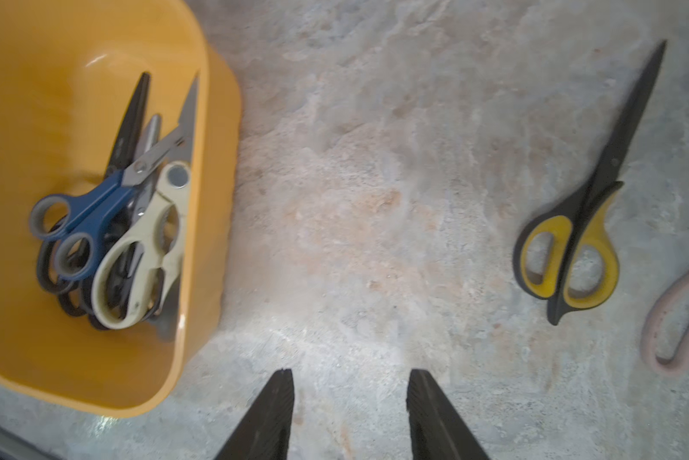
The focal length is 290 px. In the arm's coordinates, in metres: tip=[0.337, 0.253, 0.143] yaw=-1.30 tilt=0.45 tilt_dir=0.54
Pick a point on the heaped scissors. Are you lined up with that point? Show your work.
Heaped scissors: pixel (573, 222)
Where the gripper would land: (375, 278)
Gap right in the picture: about 0.134 m
Gap up in the picture: about 0.043 m
Picture right, in the arm's axes = (cos(yaw), sin(yaw)) = (cos(-1.30), sin(-1.30)) = (0.267, -0.964)
Picture up, in the arm's axes = (-sin(yaw), cos(yaw)) = (0.964, 0.267)
Move = gap right * picture right + gap up * picture up = 0.134 * (0.267, -0.964) + 0.043 * (0.964, 0.267) = (0.077, -0.118) m
Goal = tip + move = (0.337, 0.253) + (0.077, -0.118) = (0.414, 0.135) m
Distance to move = sqrt(0.077^2 + (-0.118)^2) = 0.141 m
Lined up (within 0.02 m)? 0.141 >= 0.02, so no
